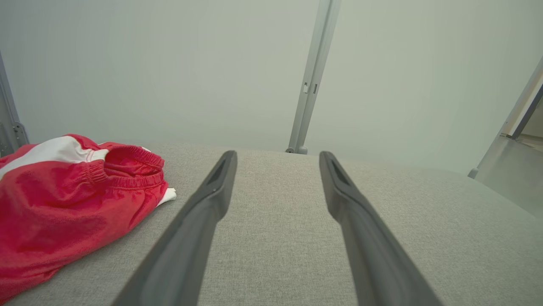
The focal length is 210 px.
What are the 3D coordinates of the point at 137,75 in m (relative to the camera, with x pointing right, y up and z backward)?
(-0.440, 0.234, -0.670)

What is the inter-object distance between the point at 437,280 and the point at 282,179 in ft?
0.854

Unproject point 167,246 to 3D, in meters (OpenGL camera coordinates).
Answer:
(-0.029, -0.029, -0.058)

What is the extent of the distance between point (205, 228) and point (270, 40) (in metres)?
0.714

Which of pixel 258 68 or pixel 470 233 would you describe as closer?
pixel 470 233

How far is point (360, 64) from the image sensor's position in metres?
0.753

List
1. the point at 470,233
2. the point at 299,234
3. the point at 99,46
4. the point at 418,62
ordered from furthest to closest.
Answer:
1. the point at 418,62
2. the point at 99,46
3. the point at 470,233
4. the point at 299,234

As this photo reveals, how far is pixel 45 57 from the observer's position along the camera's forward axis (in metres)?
0.609

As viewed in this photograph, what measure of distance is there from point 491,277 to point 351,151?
0.663 metres

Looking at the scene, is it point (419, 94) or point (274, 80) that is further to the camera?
point (419, 94)

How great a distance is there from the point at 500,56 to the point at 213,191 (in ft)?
4.084

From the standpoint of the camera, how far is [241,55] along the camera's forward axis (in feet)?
2.248

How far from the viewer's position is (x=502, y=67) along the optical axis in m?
0.809

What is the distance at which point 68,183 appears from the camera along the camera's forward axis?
0.635 feet

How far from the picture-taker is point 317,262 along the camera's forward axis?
0.250m

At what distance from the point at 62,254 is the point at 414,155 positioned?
115.4 centimetres

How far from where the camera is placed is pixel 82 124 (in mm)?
713

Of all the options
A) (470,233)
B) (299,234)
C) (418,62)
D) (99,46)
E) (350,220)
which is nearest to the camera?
(350,220)

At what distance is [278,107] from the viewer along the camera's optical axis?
778 millimetres

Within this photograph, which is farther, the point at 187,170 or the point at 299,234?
the point at 187,170

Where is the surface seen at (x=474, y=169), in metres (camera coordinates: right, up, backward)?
(1.039, -0.122, -1.026)

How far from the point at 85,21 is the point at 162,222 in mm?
704

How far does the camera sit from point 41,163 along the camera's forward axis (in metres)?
0.177
